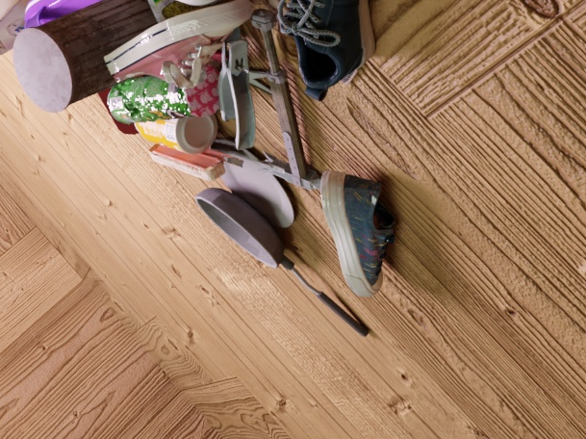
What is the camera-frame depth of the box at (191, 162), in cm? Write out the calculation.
Opposite edges: (151, 158), (225, 165)
True size across the view ≈ 11.8 cm
Size in pixels = √((225 − 151)² + (165 − 158)²) = 74 px
Focal length ≈ 880 px
Distance from the camera = focal length × true size ÷ size in pixels = 880 × 11.8 ÷ 74 = 140.3 cm
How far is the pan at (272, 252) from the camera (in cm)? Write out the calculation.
Opposite edges: (203, 190), (369, 331)
True size across the view ≈ 36.2 cm
Size in pixels = √((369 − 203)² + (331 − 190)²) = 218 px
Distance from the camera = focal length × true size ÷ size in pixels = 880 × 36.2 ÷ 218 = 146.1 cm
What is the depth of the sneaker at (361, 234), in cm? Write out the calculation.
Opposite edges: (332, 170), (369, 297)
True size across the view ≈ 17.4 cm
Size in pixels = √((369 − 332)² + (297 − 170)²) = 132 px
Distance from the camera = focal length × true size ÷ size in pixels = 880 × 17.4 ÷ 132 = 116.0 cm
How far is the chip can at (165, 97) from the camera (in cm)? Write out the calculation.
Opposite edges: (108, 108), (218, 82)
True size across the view ≈ 16.7 cm
Size in pixels = √((218 − 108)² + (108 − 82)²) = 113 px
Distance from the camera = focal length × true size ÷ size in pixels = 880 × 16.7 ÷ 113 = 130.1 cm
